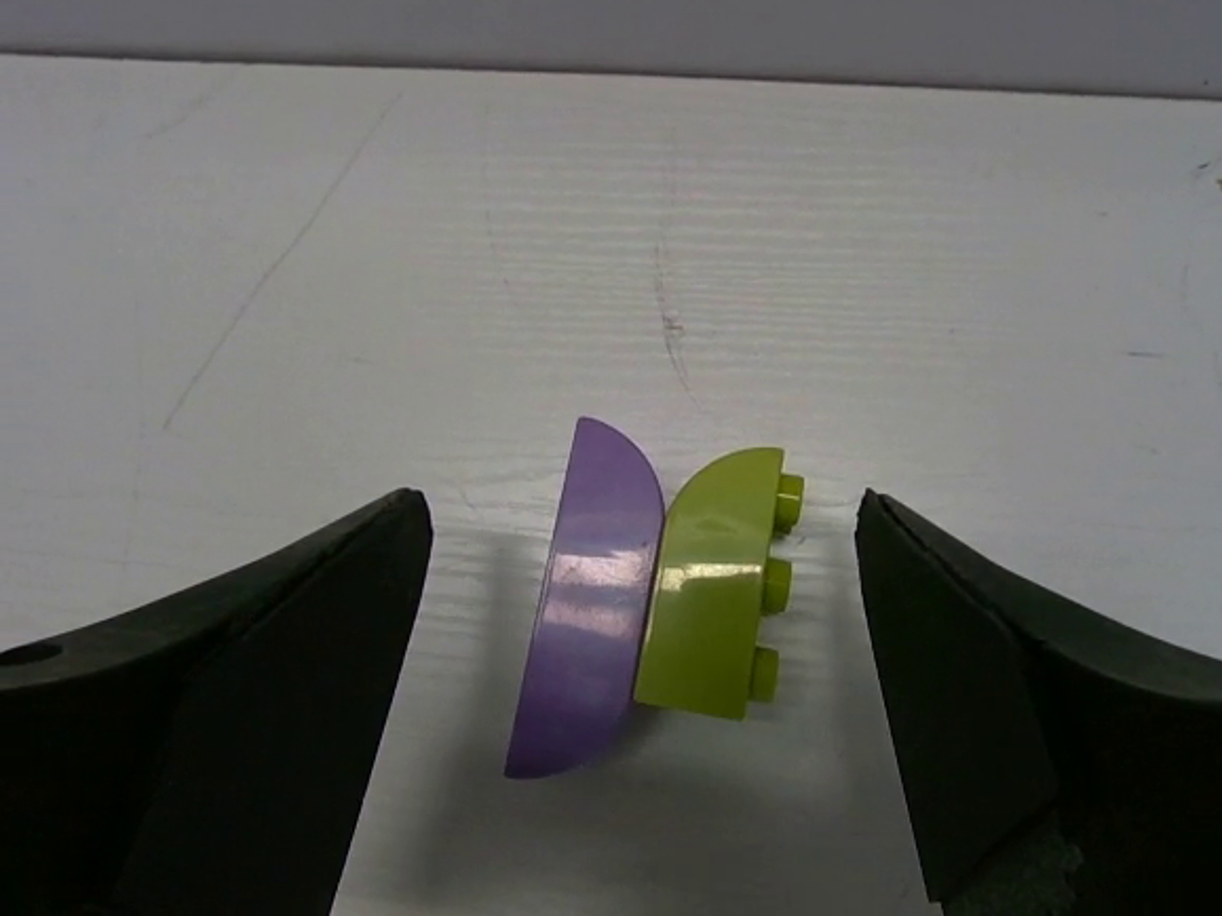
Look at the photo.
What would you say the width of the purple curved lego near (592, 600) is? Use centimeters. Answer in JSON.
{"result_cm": 1.9}

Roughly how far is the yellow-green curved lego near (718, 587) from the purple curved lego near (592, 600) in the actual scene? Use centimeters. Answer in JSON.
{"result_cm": 2.2}

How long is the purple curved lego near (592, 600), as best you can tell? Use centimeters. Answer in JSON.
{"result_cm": 5.8}

